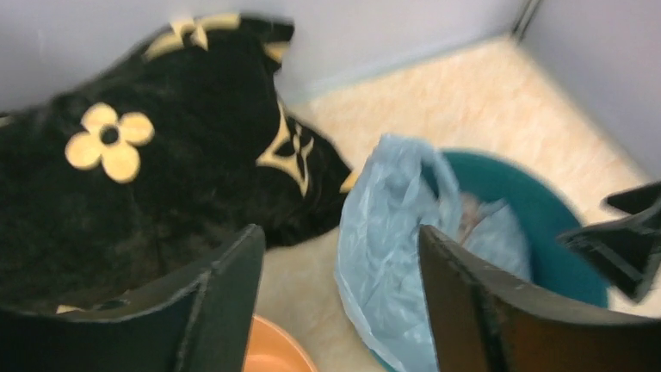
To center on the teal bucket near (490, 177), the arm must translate right.
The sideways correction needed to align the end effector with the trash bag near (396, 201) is 5.5 centimeters right.
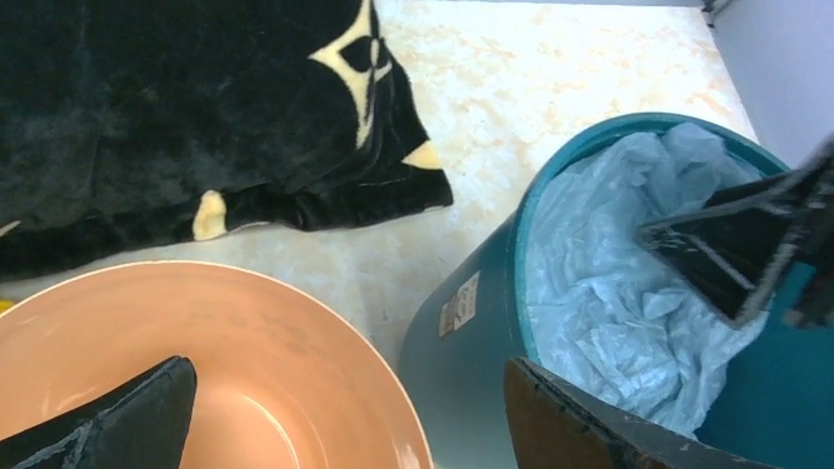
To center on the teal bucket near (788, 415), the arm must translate right.
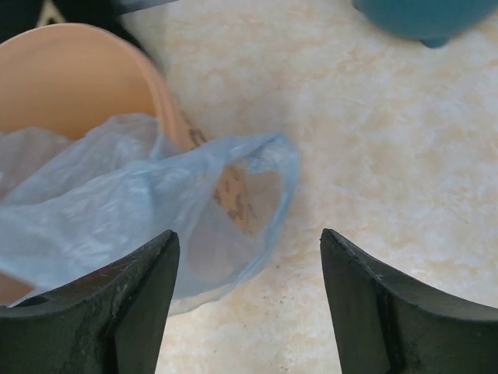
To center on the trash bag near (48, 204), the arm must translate left.
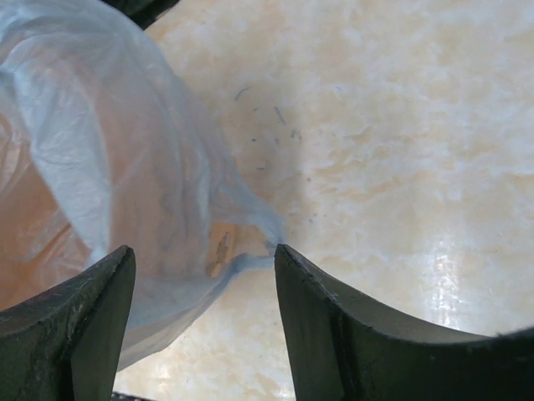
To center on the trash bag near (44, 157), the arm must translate left.
